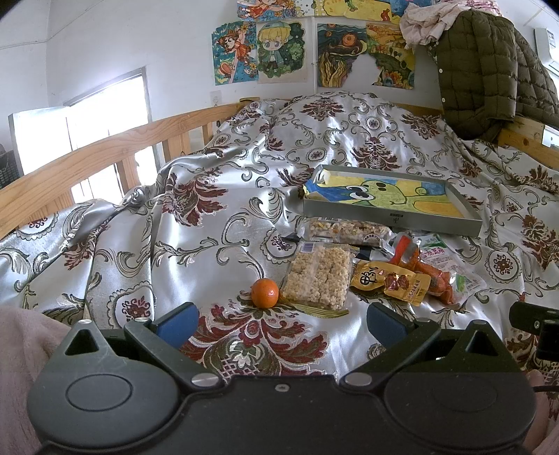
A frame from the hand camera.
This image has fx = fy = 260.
Planning a pinch grasp on the small round orange ball: how wide is it? About 3.1 centimetres.
How much distance lies between the small round orange ball seen at (265, 293) and the grey tray seen at (468, 225), point to point? About 39.3 centimetres.
Camera distance of the small round orange ball? About 28.6 centimetres.
